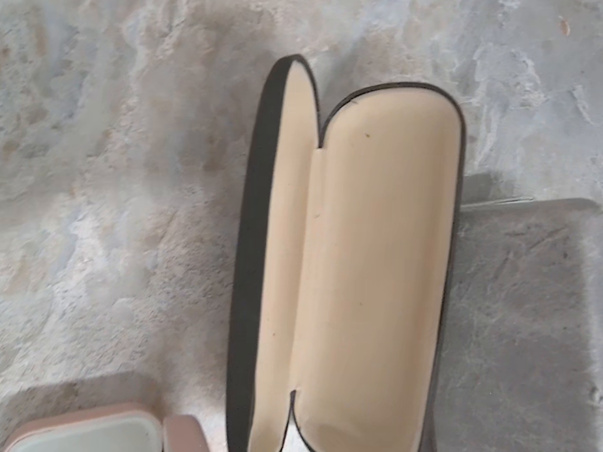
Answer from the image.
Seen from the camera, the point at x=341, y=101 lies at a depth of 208 mm.
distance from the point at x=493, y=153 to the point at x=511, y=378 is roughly 114 mm
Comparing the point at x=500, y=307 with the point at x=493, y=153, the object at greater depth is the point at x=493, y=153.
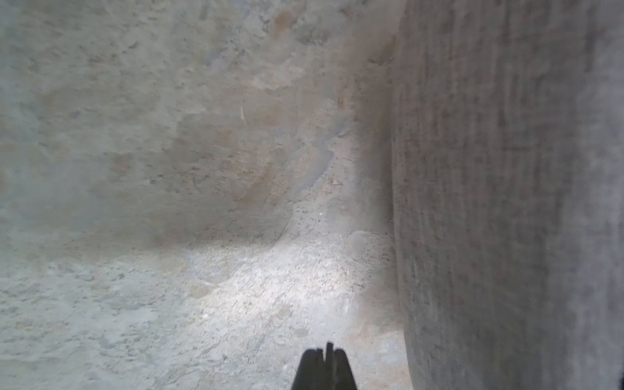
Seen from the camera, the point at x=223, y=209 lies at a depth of 113 mm.
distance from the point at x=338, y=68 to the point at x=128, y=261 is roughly 94 mm
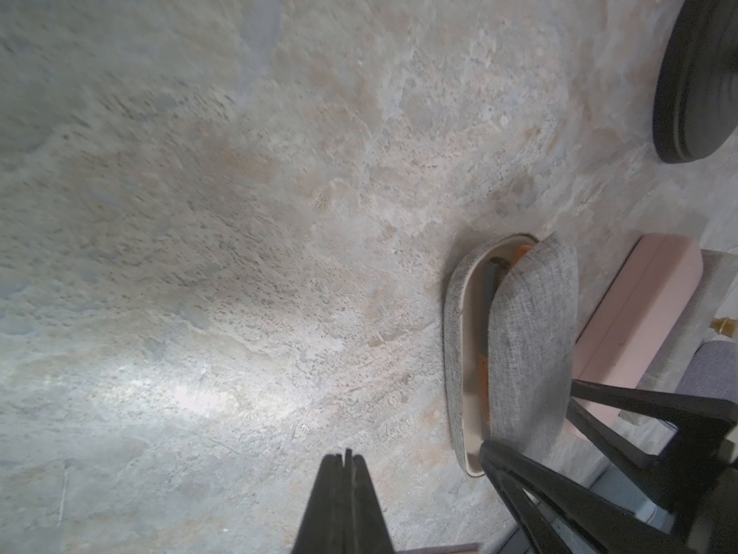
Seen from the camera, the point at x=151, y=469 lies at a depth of 109 mm.
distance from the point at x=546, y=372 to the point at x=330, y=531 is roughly 160 mm
